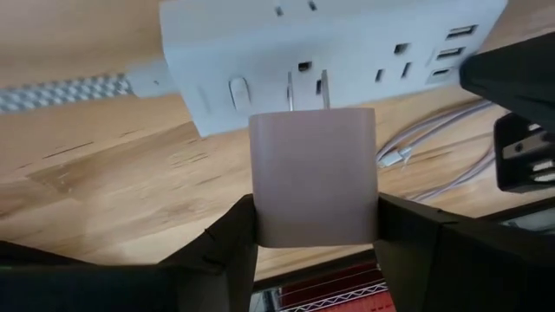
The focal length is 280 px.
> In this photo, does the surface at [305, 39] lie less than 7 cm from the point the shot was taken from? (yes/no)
no
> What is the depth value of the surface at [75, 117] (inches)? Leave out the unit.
5.6
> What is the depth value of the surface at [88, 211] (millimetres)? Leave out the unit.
211
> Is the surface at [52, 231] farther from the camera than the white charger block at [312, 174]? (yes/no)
yes
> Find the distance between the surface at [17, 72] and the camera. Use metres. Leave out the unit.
0.117
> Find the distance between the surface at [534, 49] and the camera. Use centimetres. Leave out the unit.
12.3
